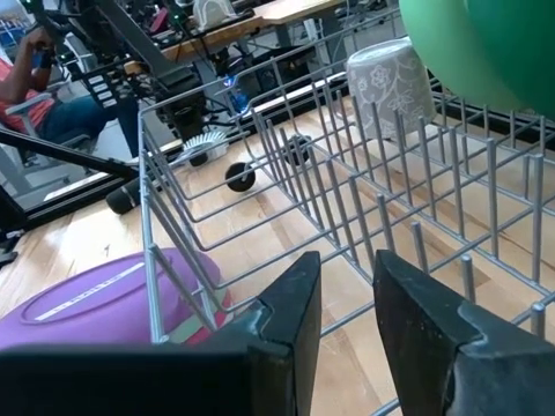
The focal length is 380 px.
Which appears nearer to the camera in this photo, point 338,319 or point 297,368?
point 297,368

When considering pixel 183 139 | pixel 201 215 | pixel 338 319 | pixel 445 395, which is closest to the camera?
pixel 445 395

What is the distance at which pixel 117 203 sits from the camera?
0.69m

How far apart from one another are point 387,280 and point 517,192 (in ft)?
1.12

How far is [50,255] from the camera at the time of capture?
2.104 feet

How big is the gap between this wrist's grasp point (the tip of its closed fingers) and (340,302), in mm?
233

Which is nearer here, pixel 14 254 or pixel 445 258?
pixel 445 258

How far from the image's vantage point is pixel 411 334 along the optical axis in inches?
3.00

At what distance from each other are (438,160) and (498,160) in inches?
2.75

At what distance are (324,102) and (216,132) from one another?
22.6cm

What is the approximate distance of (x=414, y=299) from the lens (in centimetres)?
7.3

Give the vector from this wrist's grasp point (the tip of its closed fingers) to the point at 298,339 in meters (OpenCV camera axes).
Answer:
(-0.018, 0.005, -0.043)

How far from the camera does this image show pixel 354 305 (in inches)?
12.56

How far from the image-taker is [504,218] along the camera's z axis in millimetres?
332

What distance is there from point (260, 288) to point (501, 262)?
22.1 cm

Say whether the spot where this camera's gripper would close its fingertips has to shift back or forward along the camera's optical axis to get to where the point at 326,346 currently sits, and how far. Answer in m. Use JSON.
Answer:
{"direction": "forward", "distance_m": 0.188}

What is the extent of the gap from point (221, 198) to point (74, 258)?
9.74 inches

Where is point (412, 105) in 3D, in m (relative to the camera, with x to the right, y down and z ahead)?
(0.155, -0.118, 0.414)

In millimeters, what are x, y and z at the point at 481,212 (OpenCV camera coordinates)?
(203, 4, 352)

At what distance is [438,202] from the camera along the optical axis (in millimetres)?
388

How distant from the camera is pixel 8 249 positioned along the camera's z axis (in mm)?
715

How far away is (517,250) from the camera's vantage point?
30.1 centimetres

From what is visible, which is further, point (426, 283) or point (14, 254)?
point (14, 254)

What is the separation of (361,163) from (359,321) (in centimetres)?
26.8

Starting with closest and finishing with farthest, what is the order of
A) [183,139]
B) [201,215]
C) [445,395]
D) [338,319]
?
1. [445,395]
2. [338,319]
3. [201,215]
4. [183,139]

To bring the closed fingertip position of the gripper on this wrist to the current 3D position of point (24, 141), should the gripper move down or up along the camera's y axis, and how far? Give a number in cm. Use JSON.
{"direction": "up", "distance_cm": 13.0}

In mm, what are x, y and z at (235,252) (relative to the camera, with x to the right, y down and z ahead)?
(-47, 51, 439)
